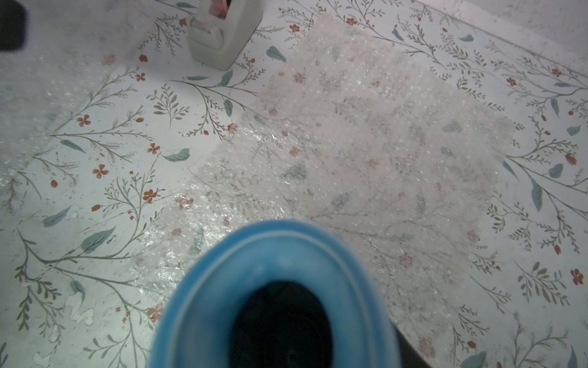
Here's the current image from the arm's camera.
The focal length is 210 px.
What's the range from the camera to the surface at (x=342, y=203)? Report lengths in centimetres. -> roughly 23.5 cm
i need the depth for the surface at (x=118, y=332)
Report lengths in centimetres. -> roughly 18.1 cm
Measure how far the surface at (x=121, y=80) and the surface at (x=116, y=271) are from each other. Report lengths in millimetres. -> roughly 205 mm
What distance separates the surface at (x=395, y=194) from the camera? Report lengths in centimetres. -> roughly 24.5 cm
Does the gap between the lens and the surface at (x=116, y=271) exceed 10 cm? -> yes
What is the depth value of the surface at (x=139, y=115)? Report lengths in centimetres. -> roughly 23.9 cm
